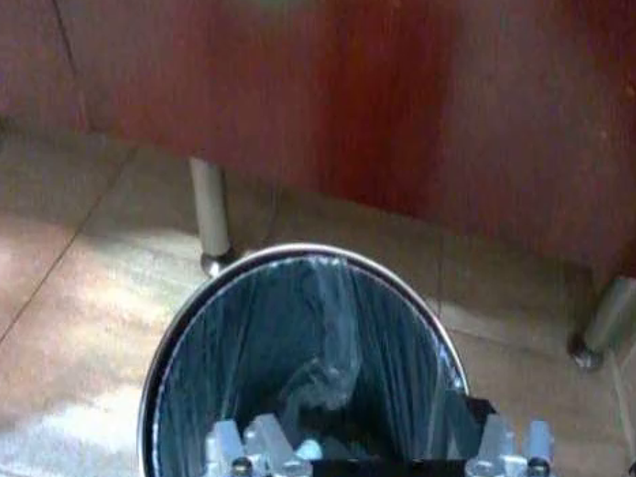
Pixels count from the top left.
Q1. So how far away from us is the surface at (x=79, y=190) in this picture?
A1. 0.808 m.

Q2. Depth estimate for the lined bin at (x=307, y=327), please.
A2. 0.408 m.

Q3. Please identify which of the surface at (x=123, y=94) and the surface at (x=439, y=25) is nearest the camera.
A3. The surface at (x=439, y=25).

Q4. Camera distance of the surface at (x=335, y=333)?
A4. 0.401 m.

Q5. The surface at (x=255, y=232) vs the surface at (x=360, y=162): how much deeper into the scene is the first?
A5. 0.256 m.

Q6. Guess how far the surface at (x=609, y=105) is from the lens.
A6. 0.412 m.

